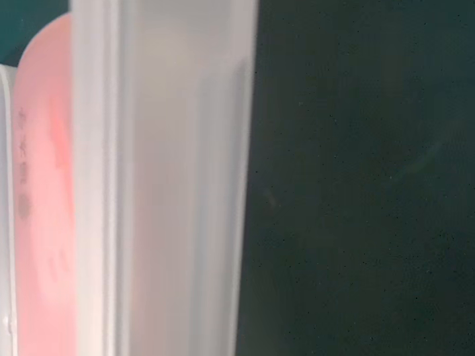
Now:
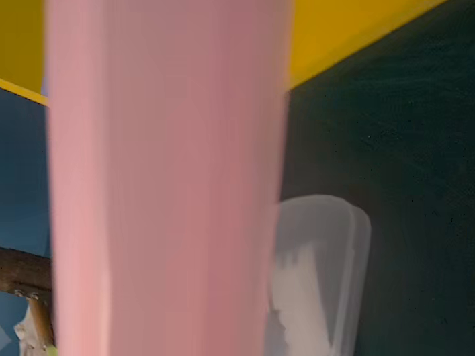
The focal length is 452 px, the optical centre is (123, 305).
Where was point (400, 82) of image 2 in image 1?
out of view
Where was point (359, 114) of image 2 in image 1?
out of view
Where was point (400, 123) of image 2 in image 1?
out of view
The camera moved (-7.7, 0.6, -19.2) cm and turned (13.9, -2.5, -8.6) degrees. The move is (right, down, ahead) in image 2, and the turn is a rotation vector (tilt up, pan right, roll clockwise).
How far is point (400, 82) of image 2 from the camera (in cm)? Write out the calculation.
In image 1: out of view, so can't triangulate
Estimated depth ≈ 26.1 cm
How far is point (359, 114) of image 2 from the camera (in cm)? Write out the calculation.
In image 1: out of view, so can't triangulate
Estimated depth ≈ 28.2 cm
